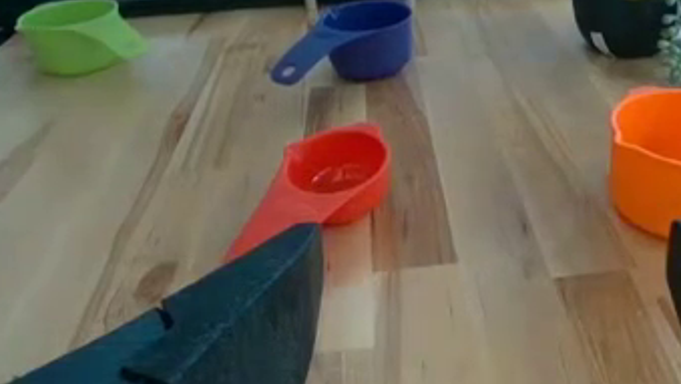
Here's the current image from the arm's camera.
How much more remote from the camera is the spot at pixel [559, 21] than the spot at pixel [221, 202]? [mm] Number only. 192
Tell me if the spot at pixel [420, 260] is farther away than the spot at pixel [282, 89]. no
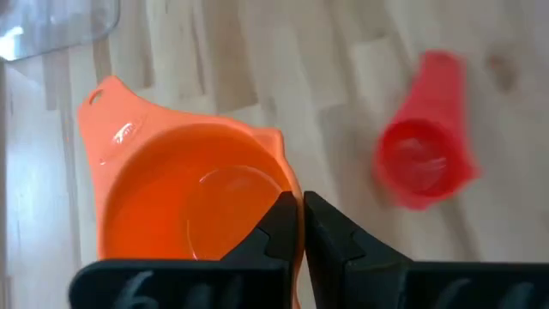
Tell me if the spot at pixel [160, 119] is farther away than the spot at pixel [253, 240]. yes
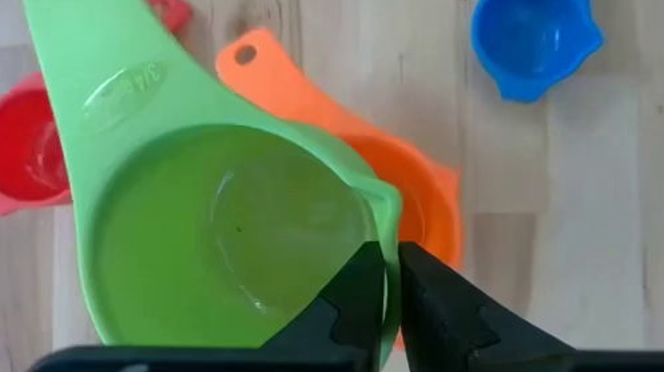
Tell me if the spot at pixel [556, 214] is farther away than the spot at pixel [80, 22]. yes
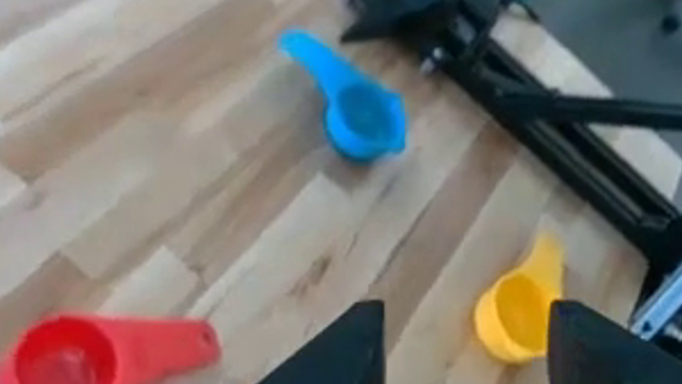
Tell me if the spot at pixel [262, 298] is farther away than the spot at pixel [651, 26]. no
